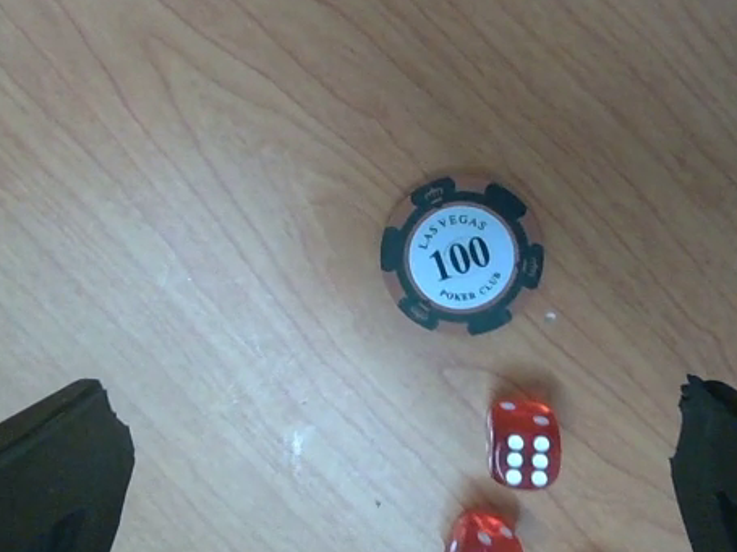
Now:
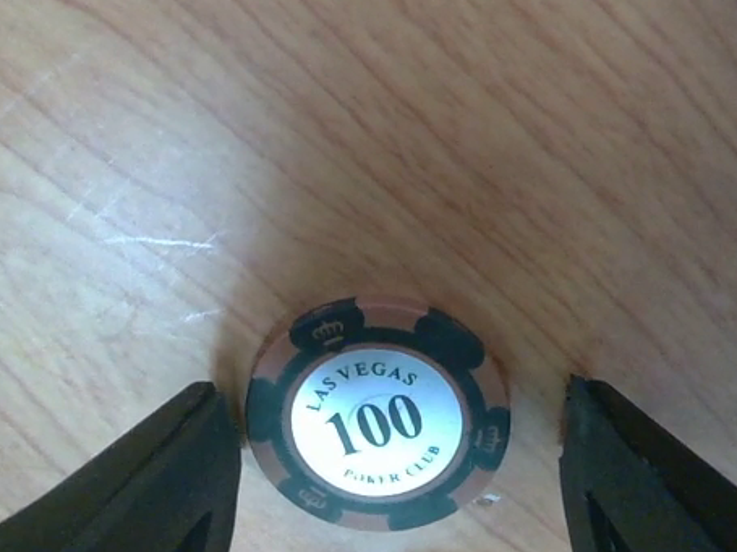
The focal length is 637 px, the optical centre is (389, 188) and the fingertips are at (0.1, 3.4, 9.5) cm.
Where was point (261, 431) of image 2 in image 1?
[390, 264]
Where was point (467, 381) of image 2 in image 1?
[516, 226]
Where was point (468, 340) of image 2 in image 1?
[516, 199]
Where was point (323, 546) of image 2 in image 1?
[438, 353]
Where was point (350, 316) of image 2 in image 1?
[447, 184]
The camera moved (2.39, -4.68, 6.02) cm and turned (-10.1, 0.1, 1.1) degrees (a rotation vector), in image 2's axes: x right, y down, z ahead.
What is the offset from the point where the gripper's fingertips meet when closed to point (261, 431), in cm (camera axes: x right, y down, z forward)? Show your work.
In image 1: (390, 264)
Lens distortion: small
With the camera's turn undone = (390, 264) rotated by (10.1, -0.1, -1.1) degrees = (389, 151)
Shift in y = 151 - 431 = -280 px
Pixels from centre = 151 - 188 = -37 px
Depth = (focal length · move down - pixels from centre · move ahead) / shift = (637 · (-4.68) - (-37) · 6.02) / (-280) = (-2981.16 - (-222.74)) / (-280) = -2758.42 / (-280) = 9.9 cm
Right of the camera = (x - centre x) · depth / focal length = (261 - 389) · 9.9 / 637 = -2.0 cm
Down from the camera = (y - centre y) · depth / focal length = (431 - 188) · 9.9 / 637 = 3.8 cm
From the fingertips = (right, down, depth) - fingertips = (-2.0, 3.8, 9.9) - (0.1, 3.4, 9.5) = (-2.1, 0.4, 0.4) cm
Between the fingers? maybe
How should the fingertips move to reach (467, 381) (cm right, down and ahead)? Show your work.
In image 1: (516, 226)
Lens distortion: small
With the camera's turn undone = (516, 226) rotated by (10.1, -0.1, -1.1) degrees = (515, 111)
Shift in y = 111 - 381 = -270 px
Pixels from centre = 111 - 188 = -77 px
Depth = (focal length · move down - pixels from centre · move ahead) / shift = (637 · (-4.68) - (-77) · 6.02) / (-270) = (-2981.16 - (-463.54)) / (-270) = -2517.62 / (-270) = 9.3 cm
Right of the camera = (x - centre x) · depth / focal length = (467 - 389) · 9.3 / 637 = 1.1 cm
Down from the camera = (y - centre y) · depth / focal length = (381 - 188) · 9.3 / 637 = 2.8 cm
From the fingertips = (right, down, depth) - fingertips = (1.1, 2.8, 9.3) - (0.1, 3.4, 9.5) = (1.0, -0.6, -0.2) cm
Between the fingers? yes
